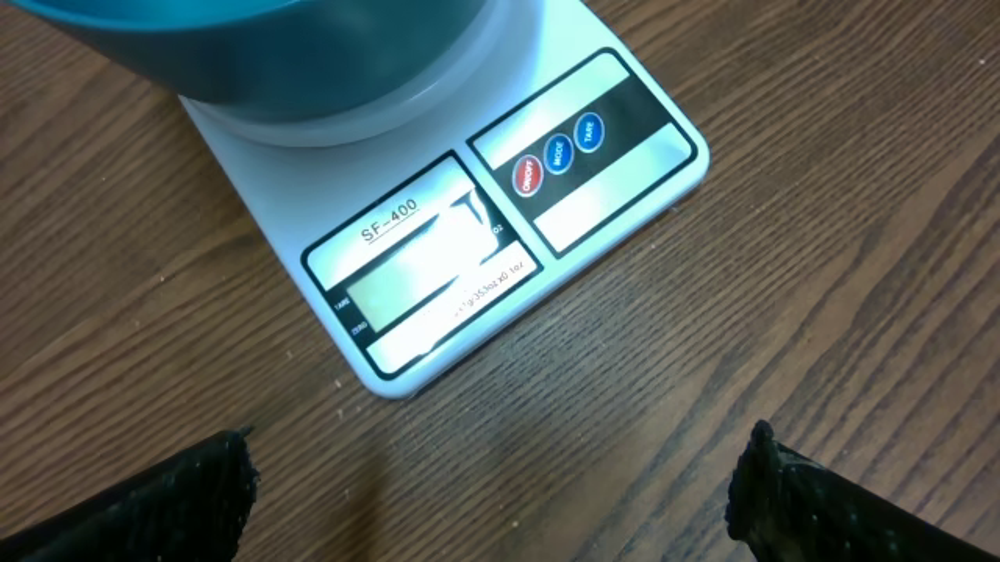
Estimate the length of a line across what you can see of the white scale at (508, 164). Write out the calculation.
Actual size: about 15.1 cm
Opposite edges: (281, 259), (611, 32)
Size in pixels = sqrt((611 - 281)^2 + (259 - 32)^2) = 401 px
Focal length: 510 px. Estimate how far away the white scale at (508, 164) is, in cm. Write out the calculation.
Depth = focal length * actual size / size in pixels = 510 * 15.1 / 401 = 19.2 cm
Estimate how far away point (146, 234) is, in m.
0.209
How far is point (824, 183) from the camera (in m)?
0.195
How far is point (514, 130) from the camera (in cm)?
18.8
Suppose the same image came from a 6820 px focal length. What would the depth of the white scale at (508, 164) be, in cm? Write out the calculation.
Depth = focal length * actual size / size in pixels = 6820 * 15.1 / 401 = 256.8 cm
